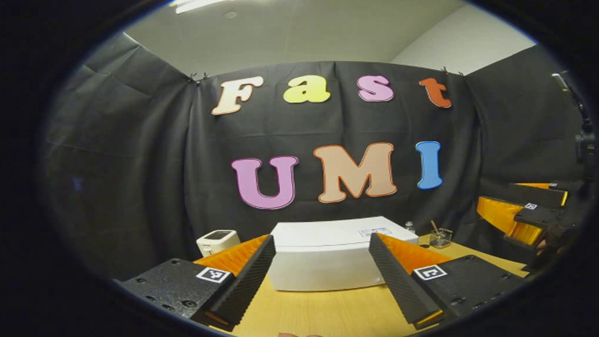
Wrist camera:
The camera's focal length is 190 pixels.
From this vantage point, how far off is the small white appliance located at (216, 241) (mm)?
Roughly 653 mm from the viewpoint.

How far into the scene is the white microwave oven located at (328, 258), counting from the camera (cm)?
About 41.3 cm.

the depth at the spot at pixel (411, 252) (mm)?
About 96 mm from the camera.

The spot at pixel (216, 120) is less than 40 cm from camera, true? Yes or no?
no

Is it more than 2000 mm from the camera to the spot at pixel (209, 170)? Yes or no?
no

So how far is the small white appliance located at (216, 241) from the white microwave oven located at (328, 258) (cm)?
Best guess: 48.2 cm.

